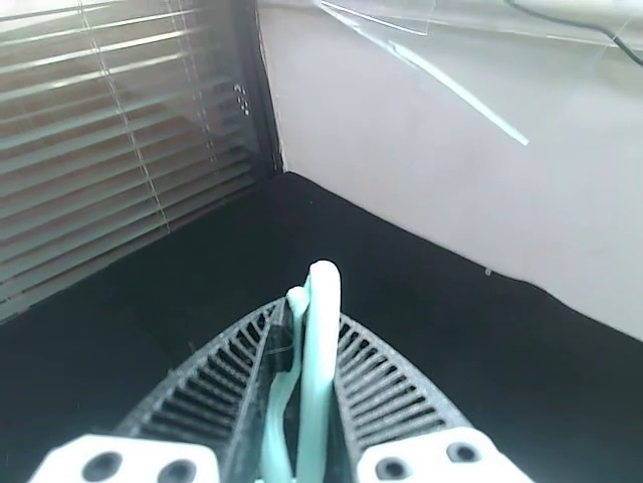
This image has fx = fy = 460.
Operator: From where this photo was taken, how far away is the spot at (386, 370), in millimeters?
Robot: Roughly 100 millimeters
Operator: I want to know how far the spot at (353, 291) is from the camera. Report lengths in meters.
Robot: Roughly 0.52 meters
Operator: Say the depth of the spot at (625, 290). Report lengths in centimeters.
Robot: Roughly 39 centimeters
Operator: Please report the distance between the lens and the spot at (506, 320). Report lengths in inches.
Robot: Roughly 18 inches
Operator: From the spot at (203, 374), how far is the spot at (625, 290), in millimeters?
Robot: Roughly 410 millimeters
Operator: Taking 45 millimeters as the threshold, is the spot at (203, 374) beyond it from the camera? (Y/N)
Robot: Y
